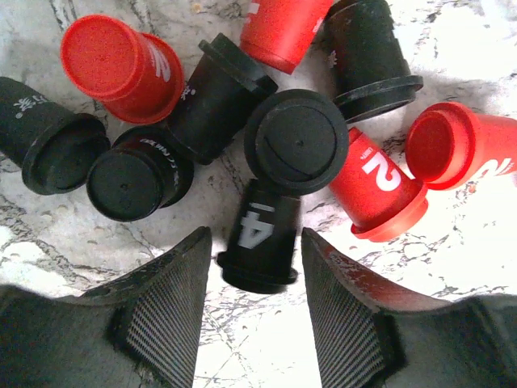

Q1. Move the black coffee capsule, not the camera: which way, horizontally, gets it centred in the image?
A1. right

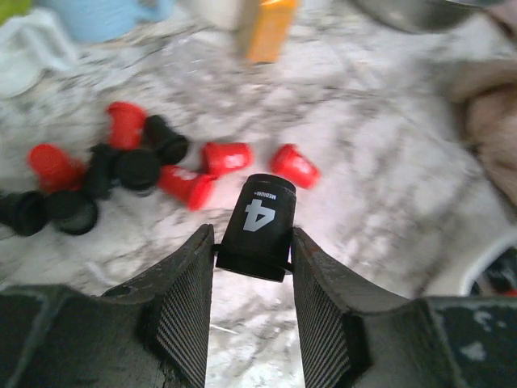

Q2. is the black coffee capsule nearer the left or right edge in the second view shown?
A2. left

